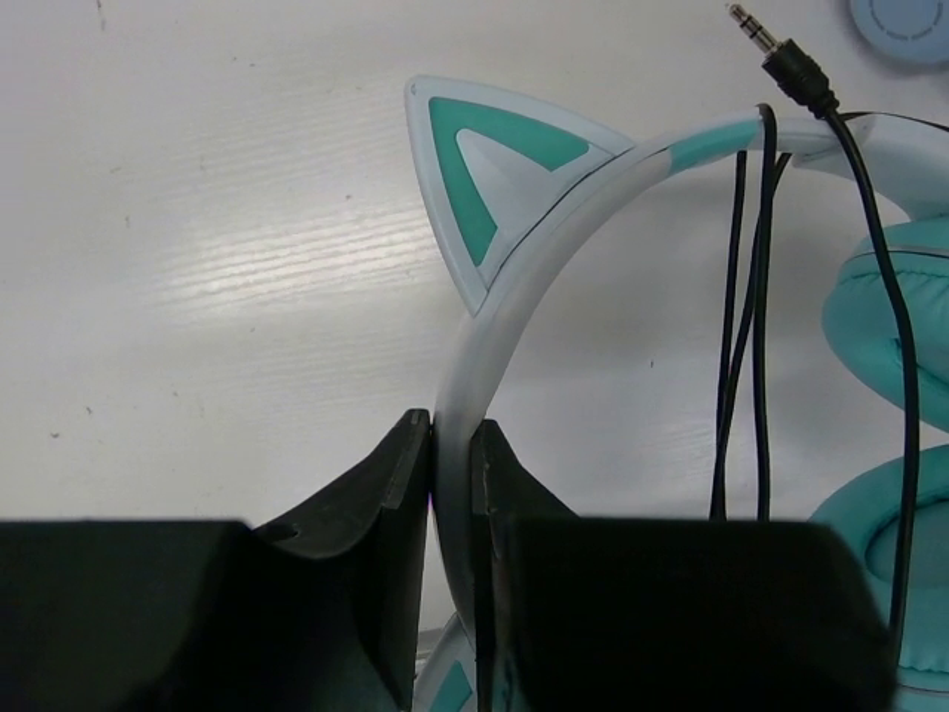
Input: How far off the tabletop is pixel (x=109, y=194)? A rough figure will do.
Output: Around 0 mm.
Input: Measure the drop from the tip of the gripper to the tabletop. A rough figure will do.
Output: Around 179 mm.
